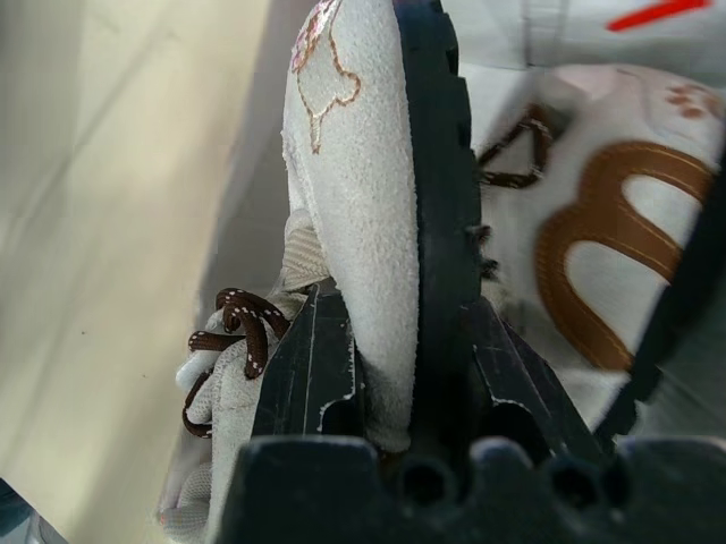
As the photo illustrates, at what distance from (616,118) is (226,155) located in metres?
0.187

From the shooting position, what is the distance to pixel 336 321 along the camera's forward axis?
2.97 inches

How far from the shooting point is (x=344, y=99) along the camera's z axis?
68mm

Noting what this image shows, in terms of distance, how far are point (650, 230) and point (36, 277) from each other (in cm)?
33.7

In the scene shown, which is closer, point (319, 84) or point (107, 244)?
point (319, 84)

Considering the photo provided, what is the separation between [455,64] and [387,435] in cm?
6.1

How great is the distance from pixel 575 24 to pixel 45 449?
36.4cm

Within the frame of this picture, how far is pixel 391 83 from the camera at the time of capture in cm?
6.6

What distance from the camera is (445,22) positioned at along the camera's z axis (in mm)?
71

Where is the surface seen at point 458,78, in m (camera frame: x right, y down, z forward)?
(0.016, -0.031, 0.071)

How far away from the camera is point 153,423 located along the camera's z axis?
0.839 feet

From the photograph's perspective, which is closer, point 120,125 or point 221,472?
point 221,472

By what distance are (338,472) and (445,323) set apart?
2.6 cm

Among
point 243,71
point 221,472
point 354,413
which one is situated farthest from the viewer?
point 243,71

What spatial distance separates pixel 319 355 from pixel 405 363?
0.013 metres

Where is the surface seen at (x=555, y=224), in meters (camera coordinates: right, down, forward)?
(0.050, -0.012, 0.114)

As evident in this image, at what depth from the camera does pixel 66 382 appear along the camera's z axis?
28.2 centimetres

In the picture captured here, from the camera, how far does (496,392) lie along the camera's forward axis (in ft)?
0.207

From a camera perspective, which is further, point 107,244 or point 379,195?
point 107,244

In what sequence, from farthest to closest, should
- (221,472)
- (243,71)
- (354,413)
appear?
1. (243,71)
2. (221,472)
3. (354,413)

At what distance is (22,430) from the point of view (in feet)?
0.974

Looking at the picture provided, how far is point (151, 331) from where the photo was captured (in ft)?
0.845

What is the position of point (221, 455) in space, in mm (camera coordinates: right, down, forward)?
(-27, 36, 88)
